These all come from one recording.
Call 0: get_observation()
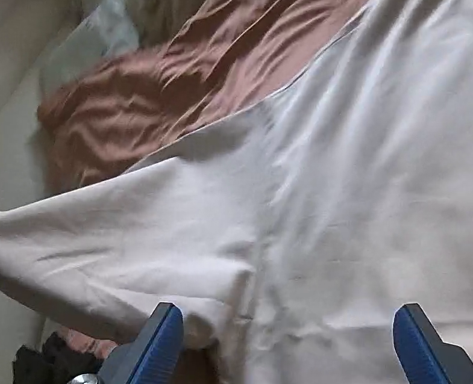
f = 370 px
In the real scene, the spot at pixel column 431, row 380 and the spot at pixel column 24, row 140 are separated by 118.1 centimetres, point to point.
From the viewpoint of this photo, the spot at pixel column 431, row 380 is 7.5 centimetres away.
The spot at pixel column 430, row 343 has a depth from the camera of 8.4 centimetres.
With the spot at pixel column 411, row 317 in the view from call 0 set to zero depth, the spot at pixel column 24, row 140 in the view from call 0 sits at 91.1 centimetres.
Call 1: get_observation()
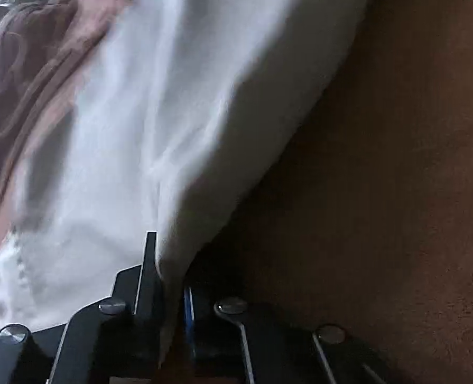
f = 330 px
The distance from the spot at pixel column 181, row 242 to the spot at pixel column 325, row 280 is 5.1 centimetres.
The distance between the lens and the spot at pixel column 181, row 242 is 10.1 centimetres.
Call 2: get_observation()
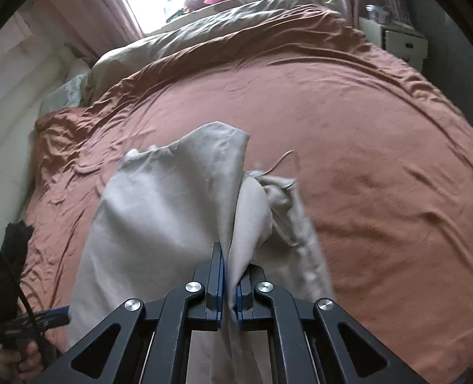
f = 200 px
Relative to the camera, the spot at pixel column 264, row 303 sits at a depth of 8.1 centimetres.
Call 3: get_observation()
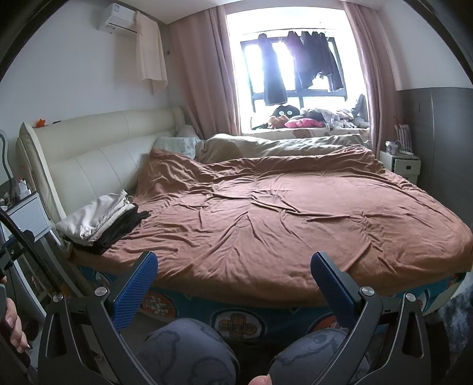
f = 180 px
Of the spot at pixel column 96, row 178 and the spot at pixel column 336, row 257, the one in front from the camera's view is the spot at pixel column 336, row 257.
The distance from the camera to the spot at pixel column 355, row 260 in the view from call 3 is 32.0 centimetres.
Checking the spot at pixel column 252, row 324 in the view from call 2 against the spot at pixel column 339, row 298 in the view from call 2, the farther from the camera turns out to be the spot at pixel column 339, row 298 in the view from call 2.
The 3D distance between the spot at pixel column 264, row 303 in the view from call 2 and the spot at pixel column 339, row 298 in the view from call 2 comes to 17.1 centimetres.
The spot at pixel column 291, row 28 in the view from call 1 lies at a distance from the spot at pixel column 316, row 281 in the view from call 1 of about 8.4 centimetres.
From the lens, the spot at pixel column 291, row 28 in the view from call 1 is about 9.6 centimetres away.
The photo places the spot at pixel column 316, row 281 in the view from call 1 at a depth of 11.0 centimetres.
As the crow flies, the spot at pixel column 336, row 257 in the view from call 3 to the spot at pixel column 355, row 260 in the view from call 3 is 4.8 centimetres.
